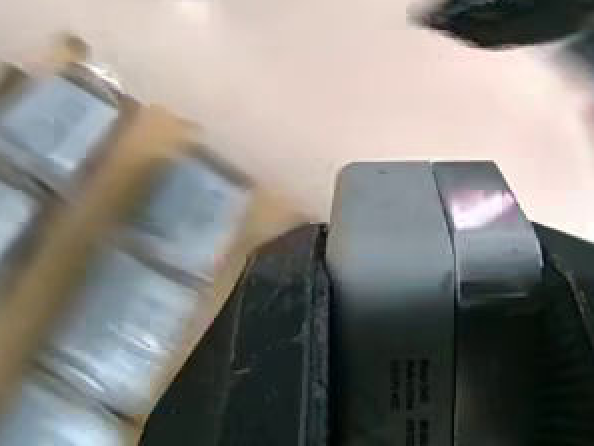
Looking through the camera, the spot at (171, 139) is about 252 mm away.
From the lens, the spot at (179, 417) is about 65 mm away.
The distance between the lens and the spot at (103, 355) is 184 mm.
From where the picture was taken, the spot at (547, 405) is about 76 mm away.
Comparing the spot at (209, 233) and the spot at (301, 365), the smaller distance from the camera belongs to the spot at (301, 365).
